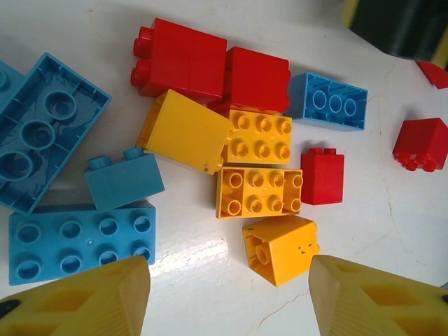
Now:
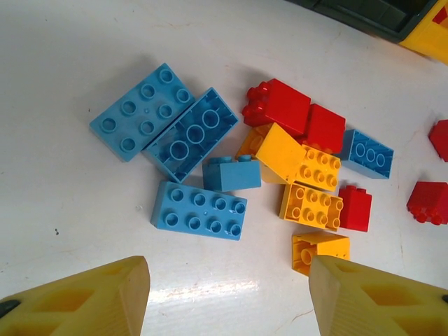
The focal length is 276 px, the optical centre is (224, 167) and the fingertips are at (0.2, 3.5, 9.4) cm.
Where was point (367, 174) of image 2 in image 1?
[334, 128]
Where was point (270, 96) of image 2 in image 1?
[154, 49]
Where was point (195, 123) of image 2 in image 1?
[32, 117]
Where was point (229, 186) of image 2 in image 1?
[112, 202]
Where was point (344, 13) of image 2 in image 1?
out of view
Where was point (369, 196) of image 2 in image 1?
[340, 156]
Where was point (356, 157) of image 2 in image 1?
[315, 110]
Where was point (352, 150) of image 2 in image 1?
[307, 102]
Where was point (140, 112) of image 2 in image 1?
out of view
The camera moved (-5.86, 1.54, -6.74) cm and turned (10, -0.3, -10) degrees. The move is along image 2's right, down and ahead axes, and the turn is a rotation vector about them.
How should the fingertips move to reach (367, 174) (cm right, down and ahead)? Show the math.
Match in image 1: (334, 128)
Lens distortion: small
Without the rotation = (334, 128) rotated by (-10, 0.3, 10) degrees = (336, 196)
Parallax in x = 336 - 367 = -31 px
Pixels from centre = 336 - 224 = 112 px
Depth = (focal length · move right - pixels from centre · move ahead) / parallax = (276 · (-5.86) - 112 · (-6.74)) / (-31) = (-1617.36 - (-754.88)) / (-31) = -862.48 / (-31) = 27.8 cm
Right of the camera = (x - centre x) · depth / focal length = (367 - 224) · 27.8 / 276 = 14.4 cm
Down from the camera = (y - centre y) · depth / focal length = (174 - 167) · 27.8 / 276 = 0.7 cm
Offset = (right, down, depth) - fingertips = (14.4, 0.7, 27.8) - (0.2, 3.5, 9.4) = (14.2, -2.8, 18.4) cm
If I closed now, would that point be between the fingertips? no
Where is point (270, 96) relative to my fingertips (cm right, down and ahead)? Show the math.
Match in image 1: (154, 49)
Lens distortion: small
Without the rotation = (154, 49) rotated by (-10, 0.3, 10) degrees = (176, 93)
Parallax in x = 176 - 270 = -94 px
Pixels from centre = 176 - 224 = -48 px
Depth = (focal length · move right - pixels from centre · move ahead) / parallax = (276 · (-5.86) - (-48) · (-6.74)) / (-94) = (-1617.36 - 323.52) / (-94) = -1940.88 / (-94) = 20.6 cm
Right of the camera = (x - centre x) · depth / focal length = (270 - 224) · 20.6 / 276 = 3.4 cm
Down from the camera = (y - centre y) · depth / focal length = (96 - 167) · 20.6 / 276 = -5.3 cm
Offset = (right, down, depth) - fingertips = (3.4, -5.3, 20.6) - (0.2, 3.5, 9.4) = (3.2, -8.8, 11.2) cm
If I closed now, would that point be between the fingertips? no
